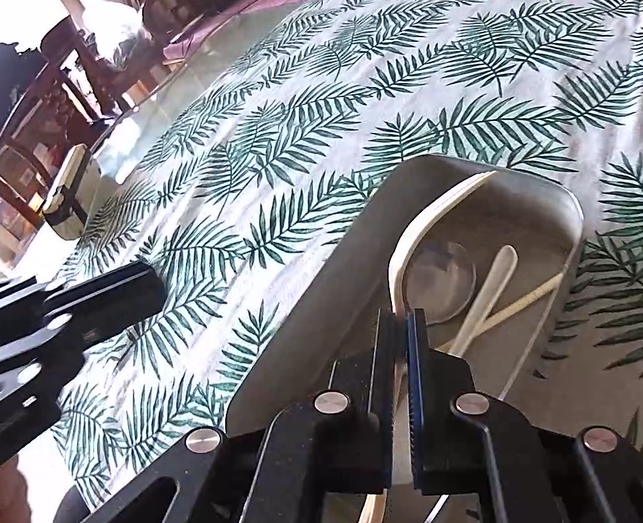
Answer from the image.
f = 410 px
proximity winner pixel column 519, row 245 vs pixel column 311, row 203 ... Pixel column 519, row 245.
depth of pixel column 139, row 308 ... 6.1 inches.
camera distance pixel column 245, row 137 minus pixel column 418, row 109 ... 4.3 inches.
pixel column 590, row 44 camera depth ... 11.8 inches.
3D dist pixel column 139, row 308 to pixel column 120, row 417 ... 9.2 inches.
distance camera to pixel column 120, row 417 ... 12.5 inches.
